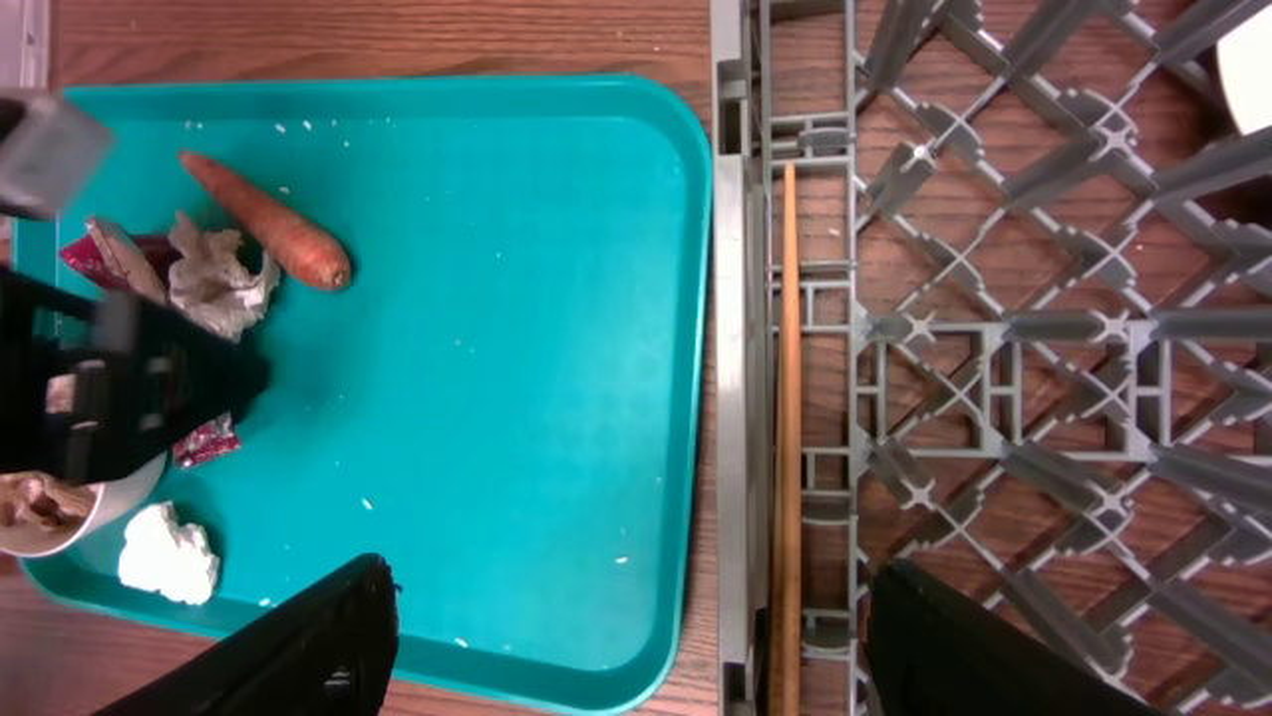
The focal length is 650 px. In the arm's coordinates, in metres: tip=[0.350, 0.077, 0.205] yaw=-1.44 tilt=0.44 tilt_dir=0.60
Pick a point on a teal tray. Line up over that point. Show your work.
Teal tray: at (479, 400)
Spot straight below the gripper: (704, 452)
Offset right in the picture ≈ -0.124 m
Offset up in the picture ≈ 0.001 m
Picture right, in the arm's axes = (cos(yaw), sin(yaw)) = (cos(-1.44), sin(-1.44)) = (0.130, -0.991)
Picture up, in the arm's axes = (-sin(yaw), cos(yaw)) = (0.991, 0.130)
Move = offset right · picture right + offset up · picture up = -0.124 · (0.130, -0.991) + 0.001 · (0.991, 0.130) = (-0.015, 0.123) m
Target = tip + move = (0.350, 0.077) + (-0.015, 0.123) = (0.335, 0.200) m
Length of the move = √((-0.015)² + 0.123²) = 0.124 m
Lined up before the move (within 0.02 m)? 0.124 ≥ 0.02, so no
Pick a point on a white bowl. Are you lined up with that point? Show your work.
White bowl: at (28, 539)
Spot straight below the gripper: (704, 452)
Offset right in the picture ≈ -0.374 m
Offset up in the picture ≈ -0.080 m
Picture right, in the arm's axes = (cos(yaw), sin(yaw)) = (cos(-1.44), sin(-1.44)) = (0.130, -0.991)
Picture up, in the arm's axes = (-sin(yaw), cos(yaw)) = (0.991, 0.130)
Move = offset right · picture right + offset up · picture up = -0.374 · (0.130, -0.991) + (-0.080) · (0.991, 0.130) = (-0.128, 0.360) m
Target = tip + move = (0.350, 0.077) + (-0.128, 0.360) = (0.222, 0.437) m
Length of the move = √((-0.128)² + 0.360²) = 0.382 m
Lined up (within 0.02 m)? 0.382 ≥ 0.02, so no
